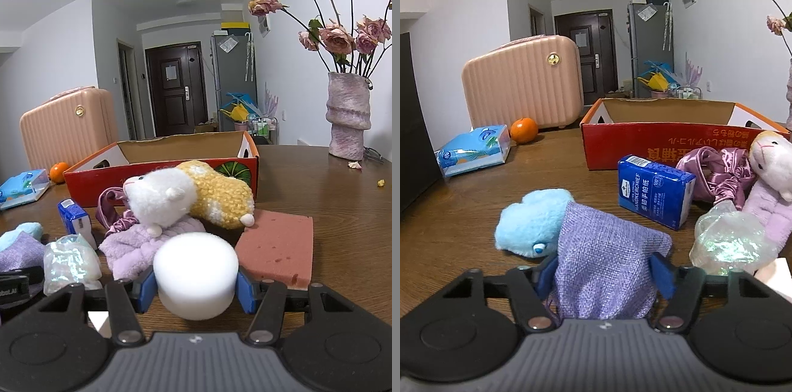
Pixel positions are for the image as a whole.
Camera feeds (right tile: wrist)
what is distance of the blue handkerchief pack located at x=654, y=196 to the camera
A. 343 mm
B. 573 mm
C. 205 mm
C.
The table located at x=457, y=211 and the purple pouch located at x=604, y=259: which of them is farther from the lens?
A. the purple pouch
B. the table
B.
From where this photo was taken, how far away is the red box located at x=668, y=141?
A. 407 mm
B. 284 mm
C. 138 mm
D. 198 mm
B.
